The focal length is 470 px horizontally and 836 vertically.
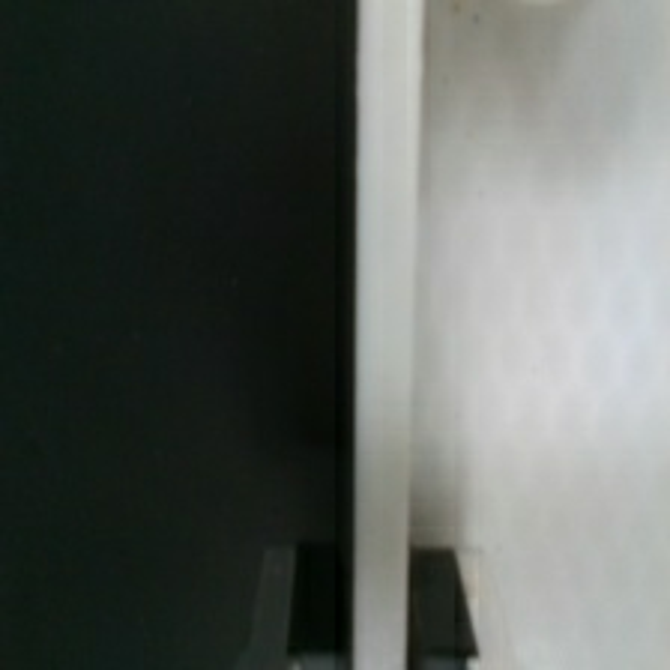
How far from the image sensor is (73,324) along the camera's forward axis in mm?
91

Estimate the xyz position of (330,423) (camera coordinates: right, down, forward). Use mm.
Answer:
(-2, 10, 91)

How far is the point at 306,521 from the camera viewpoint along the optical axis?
3.71 inches

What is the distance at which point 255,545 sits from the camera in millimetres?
95

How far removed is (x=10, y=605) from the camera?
0.337 feet

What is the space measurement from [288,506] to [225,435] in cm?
1.5

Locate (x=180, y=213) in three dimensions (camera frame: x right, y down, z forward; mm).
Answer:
(-29, -12, 85)

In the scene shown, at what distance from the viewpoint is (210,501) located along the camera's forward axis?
0.094 meters

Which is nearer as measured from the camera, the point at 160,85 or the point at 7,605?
the point at 160,85

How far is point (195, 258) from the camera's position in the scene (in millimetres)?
86

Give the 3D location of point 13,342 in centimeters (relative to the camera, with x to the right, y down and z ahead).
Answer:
(-6.3, 0.1, 9.2)

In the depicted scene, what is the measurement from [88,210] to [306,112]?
0.041 meters

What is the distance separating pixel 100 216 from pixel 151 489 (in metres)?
0.031

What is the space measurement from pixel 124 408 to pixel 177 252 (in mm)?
22

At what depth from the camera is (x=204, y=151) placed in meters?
0.083

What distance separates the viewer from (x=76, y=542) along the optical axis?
0.099m

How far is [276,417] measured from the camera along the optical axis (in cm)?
9.0

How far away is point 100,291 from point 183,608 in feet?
0.132
